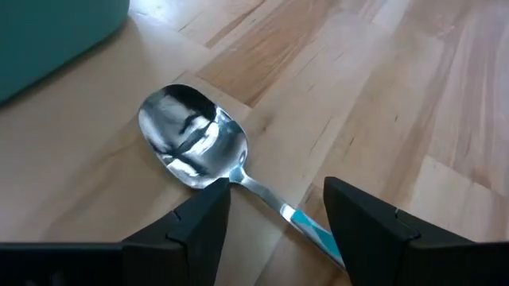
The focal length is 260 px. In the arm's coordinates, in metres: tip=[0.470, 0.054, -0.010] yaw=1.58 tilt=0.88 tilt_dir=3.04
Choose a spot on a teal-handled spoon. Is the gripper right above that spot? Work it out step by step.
Teal-handled spoon: pixel (195, 147)
Where the gripper would land: (280, 190)
Offset right in the image ≈ -0.036 m
Offset up in the image ≈ 0.013 m
Image right, in the arm's axes = (cos(yaw), sin(yaw)) = (cos(1.58), sin(1.58)) = (-0.009, 1.000)
Image up, in the arm's axes = (-sin(yaw), cos(yaw)) = (-1.000, -0.009)
Move = offset right × image right + offset up × image up = -0.036 × (-0.009, 1.000) + 0.013 × (-1.000, -0.009) = (-0.013, -0.036) m
Target = tip + move = (0.470, 0.054) + (-0.013, -0.036) = (0.457, 0.018) m
Distance to move = √((-0.013)² + (-0.036)²) = 0.038 m
Lined up (within 0.02 m)? 0.038 ≥ 0.02, so no
